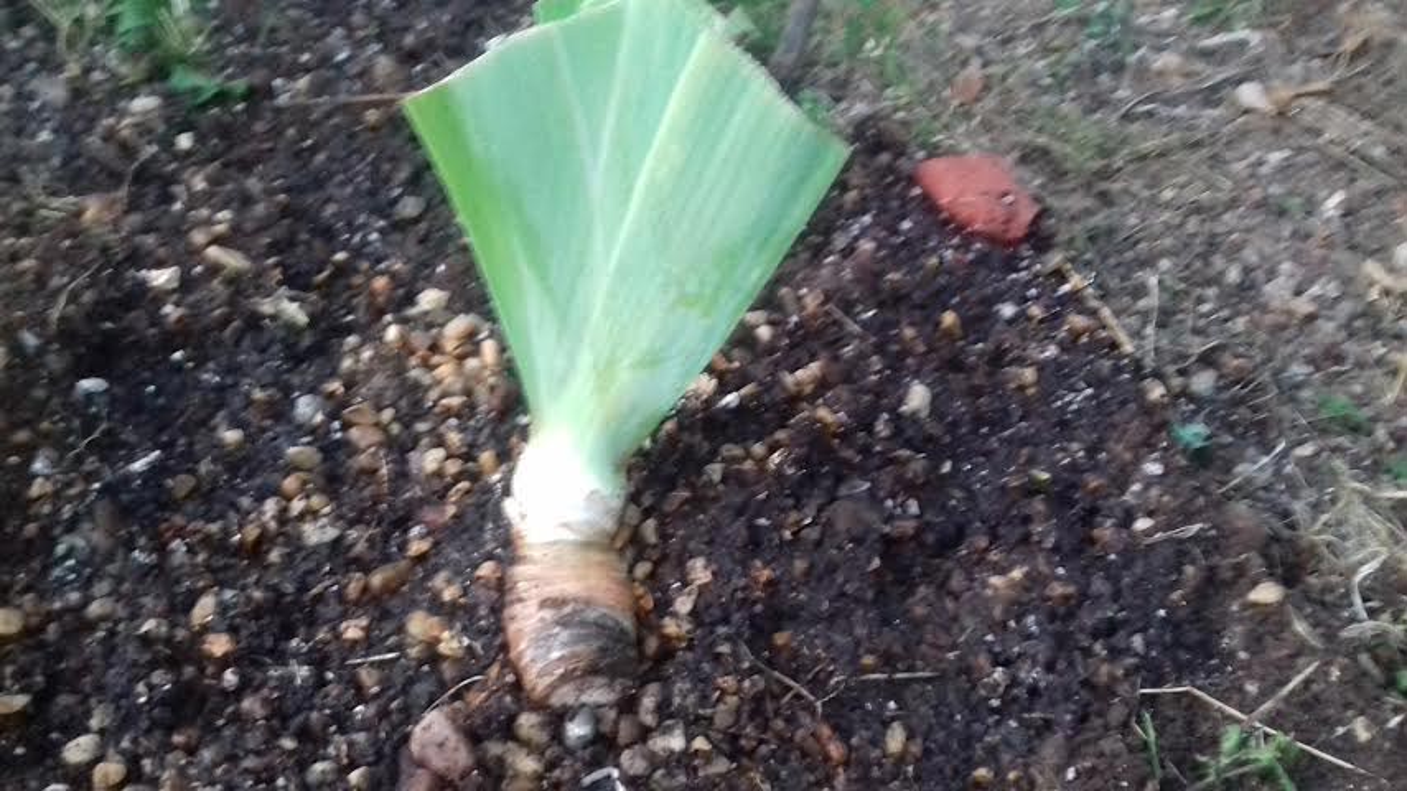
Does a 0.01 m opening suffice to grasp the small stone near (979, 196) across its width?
no
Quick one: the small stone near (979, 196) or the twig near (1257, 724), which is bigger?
twig
